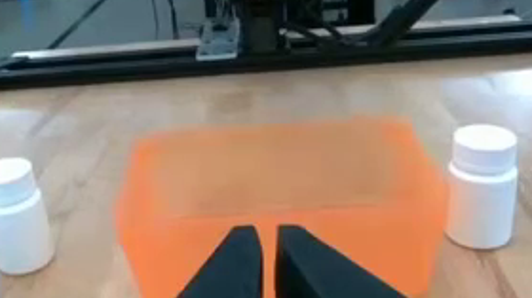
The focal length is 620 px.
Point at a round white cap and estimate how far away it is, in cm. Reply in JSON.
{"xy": [485, 143], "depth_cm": 36.8}
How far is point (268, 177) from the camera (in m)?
0.420
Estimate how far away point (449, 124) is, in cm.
55.7
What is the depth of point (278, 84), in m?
0.699
